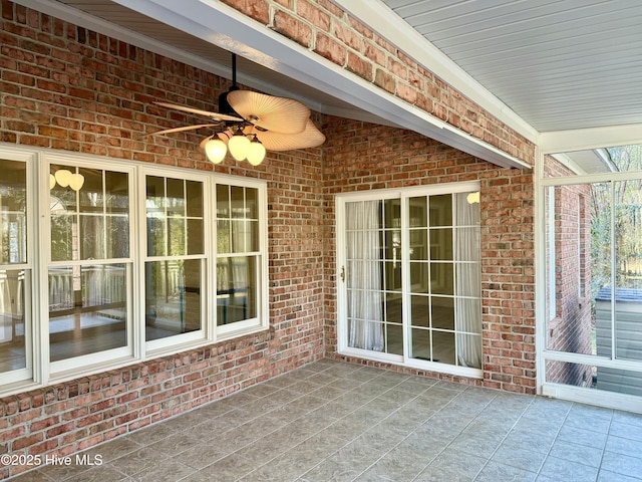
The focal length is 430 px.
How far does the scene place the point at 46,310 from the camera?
132 inches

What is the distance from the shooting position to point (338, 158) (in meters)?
5.98

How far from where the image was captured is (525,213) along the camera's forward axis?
4613mm

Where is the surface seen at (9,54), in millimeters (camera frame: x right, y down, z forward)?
(-2247, -1342, 3121)

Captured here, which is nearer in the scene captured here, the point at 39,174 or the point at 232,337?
the point at 39,174

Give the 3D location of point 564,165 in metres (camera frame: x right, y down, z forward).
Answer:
(2.65, -0.83, 4.72)

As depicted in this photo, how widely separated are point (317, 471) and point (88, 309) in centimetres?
235

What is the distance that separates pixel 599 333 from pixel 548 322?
478 millimetres

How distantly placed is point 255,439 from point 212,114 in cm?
264

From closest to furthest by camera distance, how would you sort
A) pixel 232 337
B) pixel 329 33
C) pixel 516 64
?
1. pixel 329 33
2. pixel 516 64
3. pixel 232 337

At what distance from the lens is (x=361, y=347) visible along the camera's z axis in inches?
232

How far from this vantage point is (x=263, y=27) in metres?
1.51

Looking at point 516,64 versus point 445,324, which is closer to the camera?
point 516,64

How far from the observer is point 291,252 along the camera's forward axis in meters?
5.61

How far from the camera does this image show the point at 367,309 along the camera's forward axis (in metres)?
5.87

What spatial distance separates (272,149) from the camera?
4012mm

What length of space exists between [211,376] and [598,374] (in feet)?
13.1

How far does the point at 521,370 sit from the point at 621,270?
1425 millimetres

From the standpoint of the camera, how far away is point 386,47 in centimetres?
217

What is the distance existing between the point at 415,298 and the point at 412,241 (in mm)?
717

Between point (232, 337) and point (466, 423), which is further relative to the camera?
point (232, 337)

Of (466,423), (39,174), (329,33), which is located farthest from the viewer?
(466,423)

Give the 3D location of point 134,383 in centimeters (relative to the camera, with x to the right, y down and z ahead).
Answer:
(-165, 126, 383)
